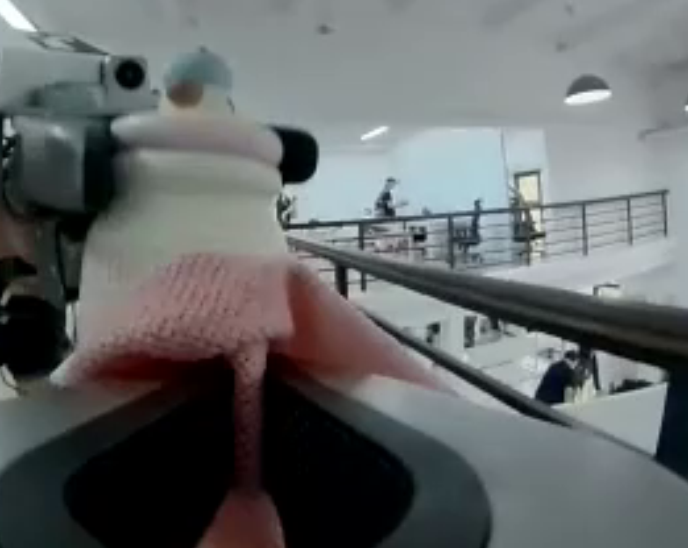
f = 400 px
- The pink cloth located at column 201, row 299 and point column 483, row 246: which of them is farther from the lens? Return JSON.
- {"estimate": "point column 483, row 246"}
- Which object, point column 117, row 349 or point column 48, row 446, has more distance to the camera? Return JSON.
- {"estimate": "point column 117, row 349"}
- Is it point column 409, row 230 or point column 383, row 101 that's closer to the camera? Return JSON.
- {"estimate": "point column 383, row 101"}
